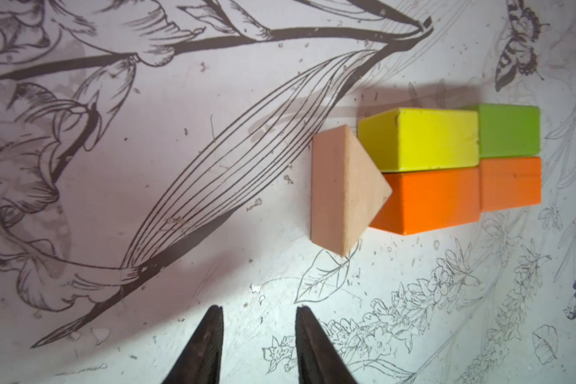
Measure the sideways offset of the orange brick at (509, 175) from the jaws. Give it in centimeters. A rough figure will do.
right 15
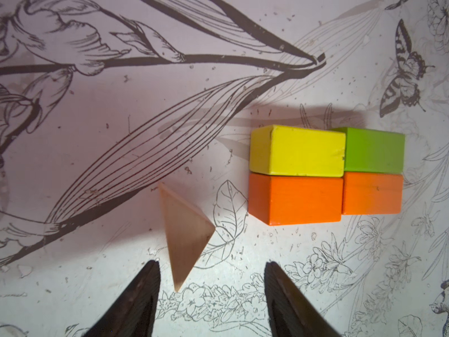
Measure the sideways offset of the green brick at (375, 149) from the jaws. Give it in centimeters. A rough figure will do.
right 12
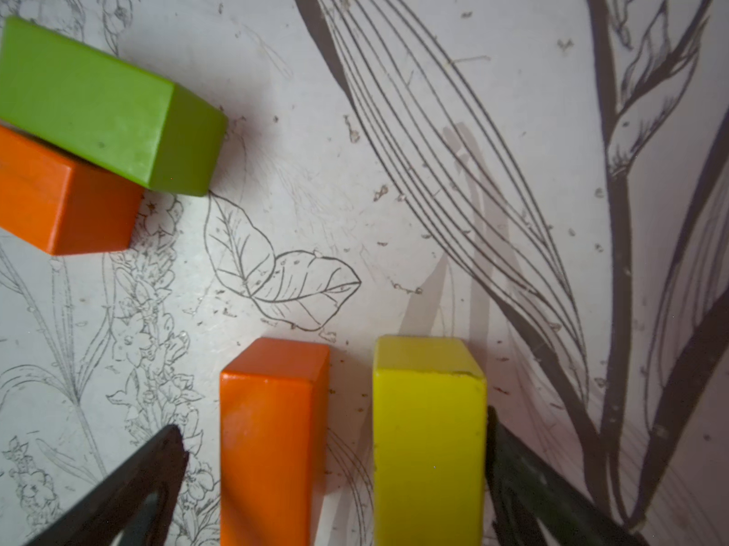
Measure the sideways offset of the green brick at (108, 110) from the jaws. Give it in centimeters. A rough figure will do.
left 7
